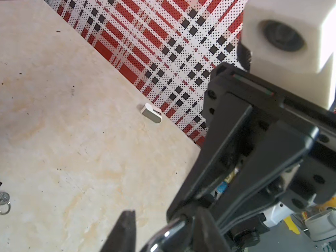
Operator: How far forward until the jaws are level with the shackle located at (158, 243), in inches?
Robot: 0.2 inches
Operator: Which direction along the image's vertical axis must the gripper shift to point at the shackle located at (158, 243)?
Options: up | down
Robot: down
